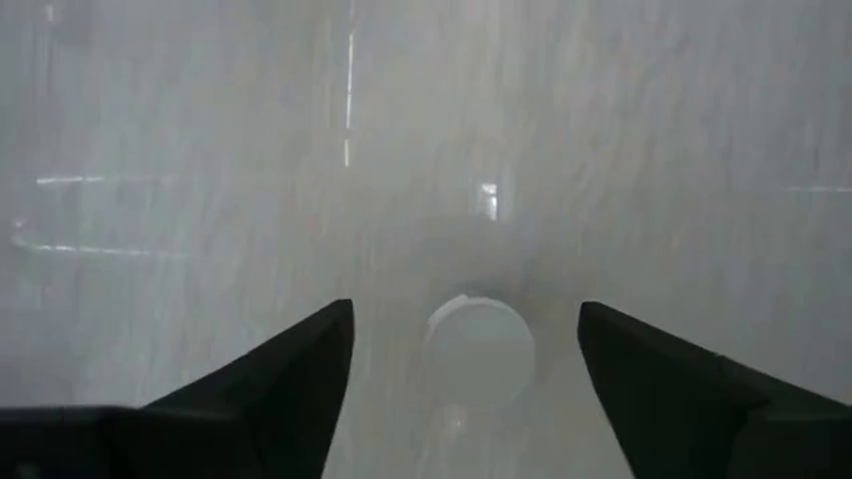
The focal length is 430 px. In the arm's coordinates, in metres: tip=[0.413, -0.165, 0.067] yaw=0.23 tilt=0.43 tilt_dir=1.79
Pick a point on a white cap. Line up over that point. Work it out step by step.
White cap: at (479, 342)
Spot straight below the gripper: (469, 318)
Gap right in the picture: about 0.001 m
Gap up in the picture: about -0.004 m
Picture right, in the arm's axes = (cos(yaw), sin(yaw)) = (cos(0.23), sin(0.23)) = (0.974, 0.228)
Picture up, in the arm's axes = (-sin(yaw), cos(yaw)) = (-0.228, 0.974)
Move = gap right * picture right + gap up * picture up = 0.001 * (0.974, 0.228) + (-0.004) * (-0.228, 0.974) = (0.002, -0.004) m
New position = tip + move = (0.413, -0.165) + (0.002, -0.004) = (0.415, -0.169) m
Distance to move = sqrt(0.002^2 + (-0.004)^2) = 0.004 m
Lined up already (within 0.02 m)? 0.004 < 0.02, so yes
